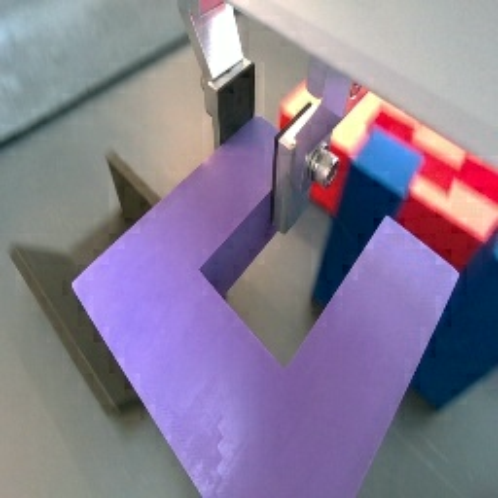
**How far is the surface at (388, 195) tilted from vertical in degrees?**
1°

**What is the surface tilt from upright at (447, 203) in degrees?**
89°

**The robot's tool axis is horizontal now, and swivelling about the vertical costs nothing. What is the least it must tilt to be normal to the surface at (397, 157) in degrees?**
89°

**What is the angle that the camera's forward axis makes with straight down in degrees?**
39°

